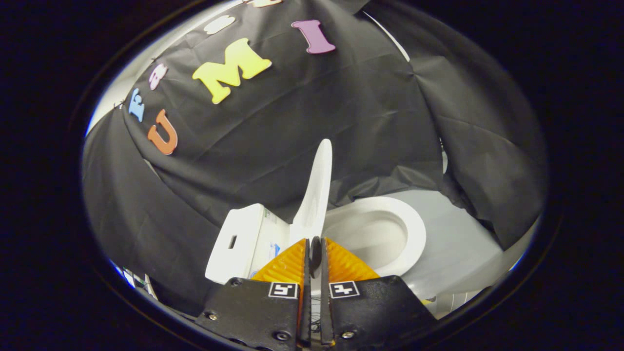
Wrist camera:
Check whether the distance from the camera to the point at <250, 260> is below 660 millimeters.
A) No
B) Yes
B
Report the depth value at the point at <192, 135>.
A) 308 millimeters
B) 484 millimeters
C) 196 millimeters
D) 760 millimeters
D
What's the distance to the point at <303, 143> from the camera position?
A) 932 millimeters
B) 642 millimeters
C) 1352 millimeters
A
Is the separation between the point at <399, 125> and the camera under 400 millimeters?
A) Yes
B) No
B
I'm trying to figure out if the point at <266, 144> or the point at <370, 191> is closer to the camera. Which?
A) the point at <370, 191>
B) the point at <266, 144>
B
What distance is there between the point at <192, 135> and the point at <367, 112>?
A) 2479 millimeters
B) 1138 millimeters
B
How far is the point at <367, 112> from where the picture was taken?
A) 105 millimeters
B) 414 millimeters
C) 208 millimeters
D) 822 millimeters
D
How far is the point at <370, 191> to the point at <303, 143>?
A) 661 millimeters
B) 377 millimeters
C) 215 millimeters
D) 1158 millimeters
A
